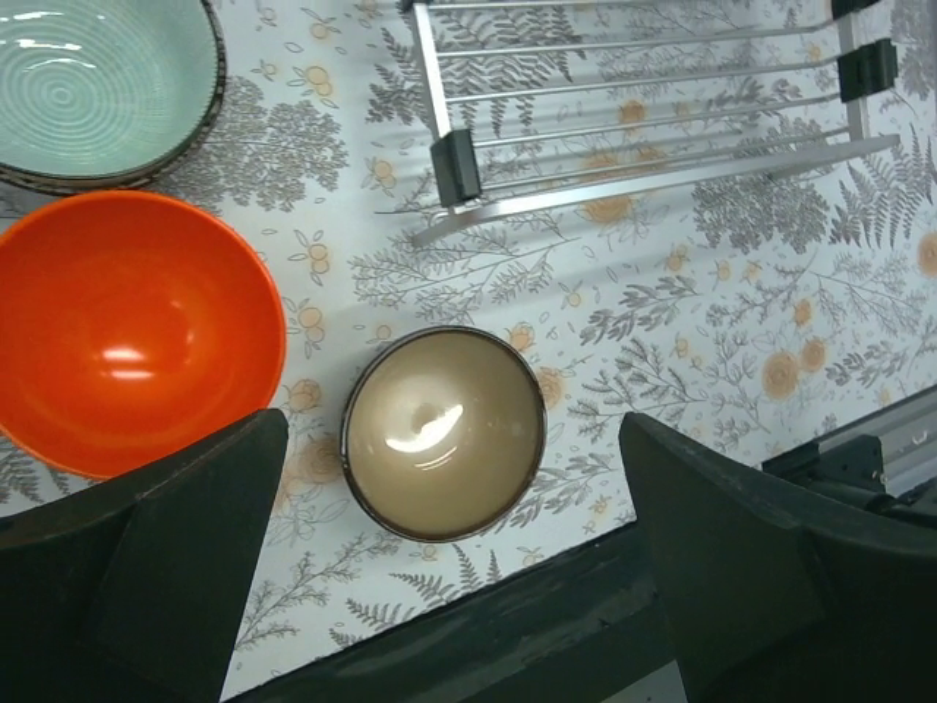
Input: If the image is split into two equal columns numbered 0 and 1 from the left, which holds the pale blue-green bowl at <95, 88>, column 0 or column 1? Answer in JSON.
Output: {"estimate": "column 0"}
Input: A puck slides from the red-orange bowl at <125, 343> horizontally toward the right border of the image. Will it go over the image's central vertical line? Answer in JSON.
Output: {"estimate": "yes"}
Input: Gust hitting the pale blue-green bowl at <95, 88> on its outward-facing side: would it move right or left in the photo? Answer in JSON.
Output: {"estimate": "right"}
